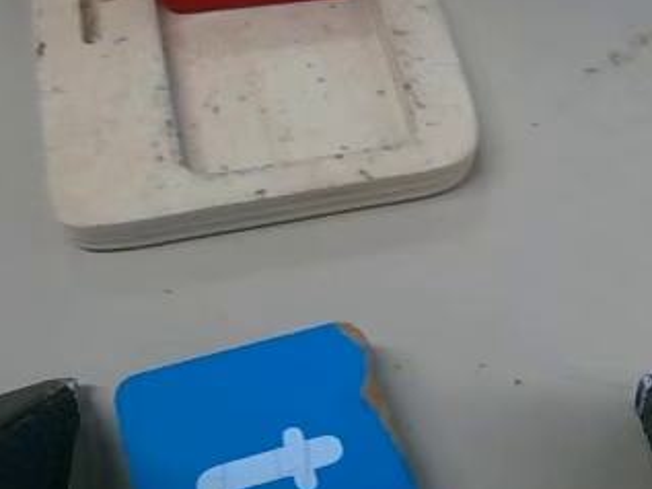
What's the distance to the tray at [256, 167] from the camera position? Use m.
0.114 metres

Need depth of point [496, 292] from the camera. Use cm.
10.8 centimetres

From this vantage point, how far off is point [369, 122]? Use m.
0.119 metres

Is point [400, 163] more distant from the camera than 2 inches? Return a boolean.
true

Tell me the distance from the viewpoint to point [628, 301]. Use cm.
10.8 centimetres

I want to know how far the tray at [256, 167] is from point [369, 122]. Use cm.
1.8 centimetres

